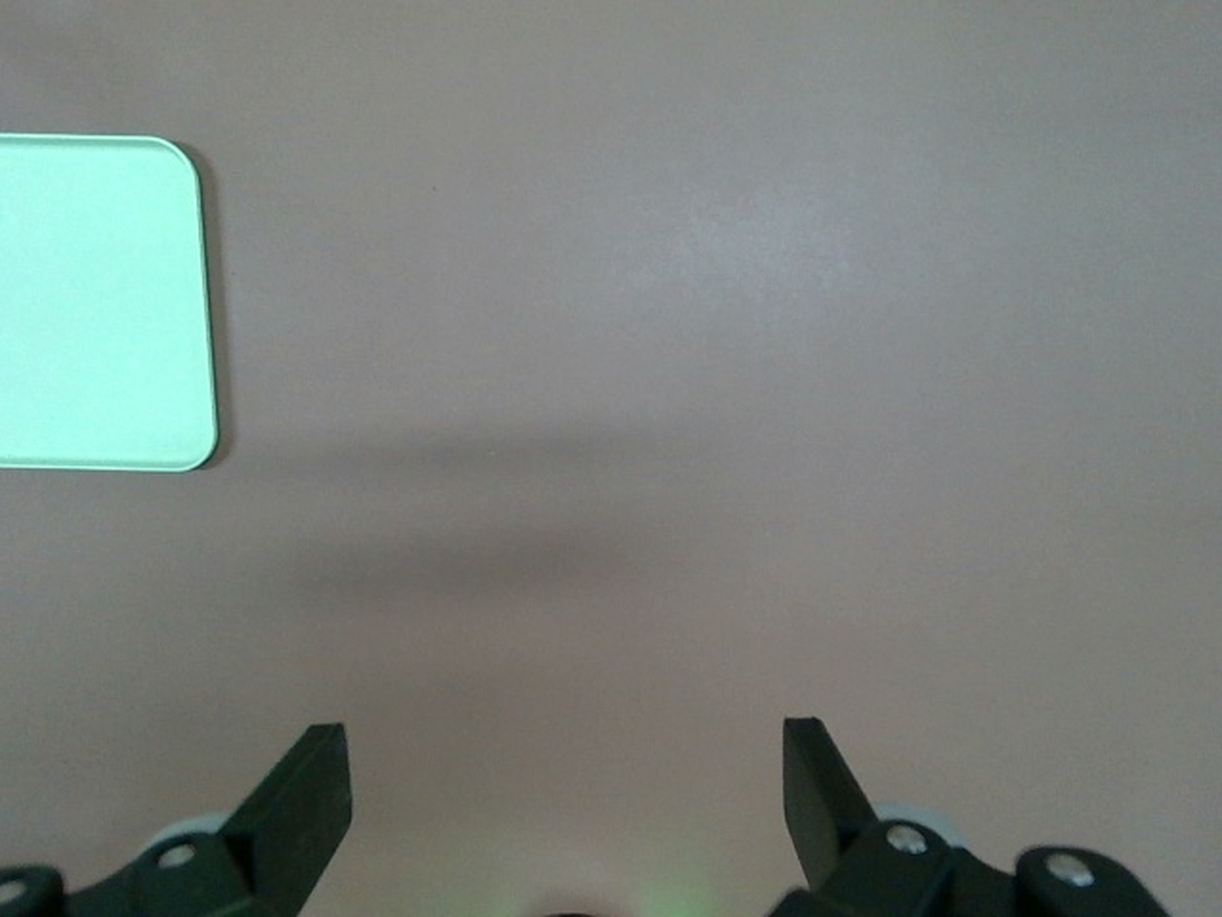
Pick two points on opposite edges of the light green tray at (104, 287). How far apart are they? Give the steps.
Actual size ≈ 26.8 cm
Opposite edges: (108, 138), (108, 469)
Size in pixels = 469 - 138 = 331 px
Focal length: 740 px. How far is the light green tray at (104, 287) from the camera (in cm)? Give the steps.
Depth = focal length × actual size / size in pixels = 740 × 26.8 / 331 = 59.9 cm
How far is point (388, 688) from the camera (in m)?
0.66
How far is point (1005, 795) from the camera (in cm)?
66.3
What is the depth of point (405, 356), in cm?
60.5
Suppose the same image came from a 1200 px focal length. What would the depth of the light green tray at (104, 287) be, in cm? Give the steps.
Depth = focal length × actual size / size in pixels = 1200 × 26.8 / 331 = 97.2 cm
